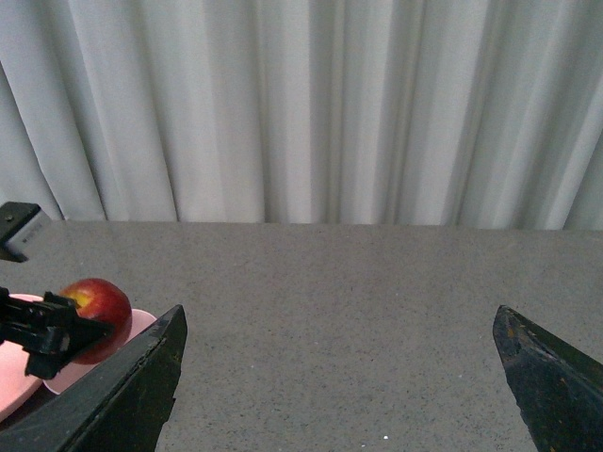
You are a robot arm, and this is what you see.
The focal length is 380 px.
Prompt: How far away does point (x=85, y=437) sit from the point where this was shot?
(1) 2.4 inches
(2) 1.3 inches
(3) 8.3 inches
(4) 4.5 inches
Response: (1) 2.4 inches

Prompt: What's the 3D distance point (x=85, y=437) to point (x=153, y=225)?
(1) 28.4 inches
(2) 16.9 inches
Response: (1) 28.4 inches

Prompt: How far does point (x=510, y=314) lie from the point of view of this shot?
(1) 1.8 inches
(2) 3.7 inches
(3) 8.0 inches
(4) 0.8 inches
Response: (2) 3.7 inches

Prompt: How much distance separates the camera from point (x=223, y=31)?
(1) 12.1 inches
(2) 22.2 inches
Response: (2) 22.2 inches

